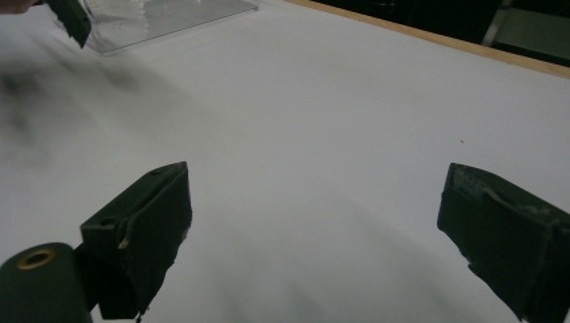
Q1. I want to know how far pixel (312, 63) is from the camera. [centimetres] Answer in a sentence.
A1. It's about 31.6 centimeters away.

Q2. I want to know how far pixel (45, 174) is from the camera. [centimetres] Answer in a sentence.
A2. It's about 19.9 centimeters away.

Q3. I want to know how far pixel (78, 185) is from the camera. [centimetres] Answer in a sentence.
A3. It's about 19.1 centimeters away.

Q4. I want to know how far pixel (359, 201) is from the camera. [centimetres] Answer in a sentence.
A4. It's about 18.2 centimeters away.

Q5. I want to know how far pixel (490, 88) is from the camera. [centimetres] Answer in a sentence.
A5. It's about 27.9 centimeters away.

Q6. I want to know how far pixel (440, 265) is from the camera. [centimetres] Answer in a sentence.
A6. It's about 15.2 centimeters away.

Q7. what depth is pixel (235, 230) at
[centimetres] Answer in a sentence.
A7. Pixel (235, 230) sits about 16.7 centimeters away.

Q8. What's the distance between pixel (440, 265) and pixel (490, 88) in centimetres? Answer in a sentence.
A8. They're about 21.3 centimeters apart.

